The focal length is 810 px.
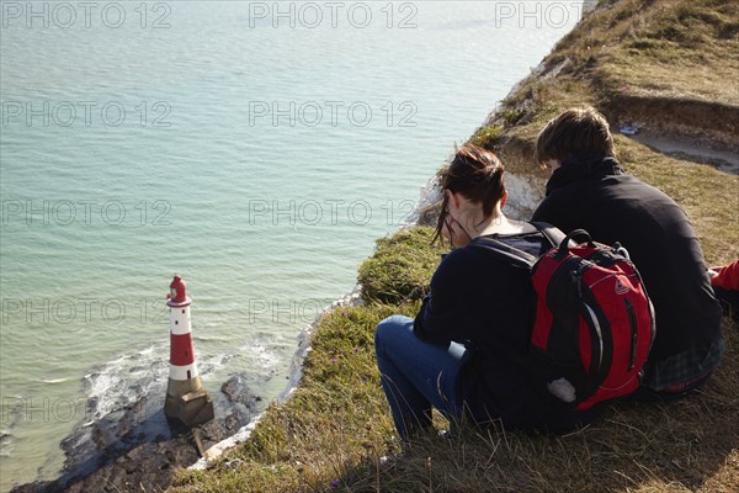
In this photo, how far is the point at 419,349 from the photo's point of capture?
450 cm

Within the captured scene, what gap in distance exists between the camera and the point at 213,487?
556 cm

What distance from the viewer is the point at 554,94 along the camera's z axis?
572 inches

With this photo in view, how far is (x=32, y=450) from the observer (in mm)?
12867

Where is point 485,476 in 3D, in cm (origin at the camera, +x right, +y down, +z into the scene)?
(59, 117, 411)

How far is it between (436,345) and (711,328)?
1.47 meters

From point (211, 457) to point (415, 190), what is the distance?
18.7 metres

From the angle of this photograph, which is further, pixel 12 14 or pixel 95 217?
pixel 12 14

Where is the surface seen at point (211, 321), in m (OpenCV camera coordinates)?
(-3.47, 1.63, 17.70)

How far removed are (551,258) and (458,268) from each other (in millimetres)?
440

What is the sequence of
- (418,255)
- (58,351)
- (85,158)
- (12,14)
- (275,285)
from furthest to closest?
1. (12,14)
2. (85,158)
3. (275,285)
4. (58,351)
5. (418,255)

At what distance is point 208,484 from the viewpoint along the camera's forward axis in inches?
226

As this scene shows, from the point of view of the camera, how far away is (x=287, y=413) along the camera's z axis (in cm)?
751

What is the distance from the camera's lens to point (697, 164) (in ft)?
39.2

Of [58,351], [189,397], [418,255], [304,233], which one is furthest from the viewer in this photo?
[304,233]

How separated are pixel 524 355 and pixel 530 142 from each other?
28.8 feet

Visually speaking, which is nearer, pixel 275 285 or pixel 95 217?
pixel 275 285

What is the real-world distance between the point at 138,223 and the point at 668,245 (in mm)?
21860

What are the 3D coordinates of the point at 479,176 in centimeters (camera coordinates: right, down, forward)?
(59, -37, 429)

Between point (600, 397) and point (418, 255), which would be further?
point (418, 255)

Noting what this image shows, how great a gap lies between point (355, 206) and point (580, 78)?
419 inches

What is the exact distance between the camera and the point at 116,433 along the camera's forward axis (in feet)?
41.9

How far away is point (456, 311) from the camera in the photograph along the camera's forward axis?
3.96 metres
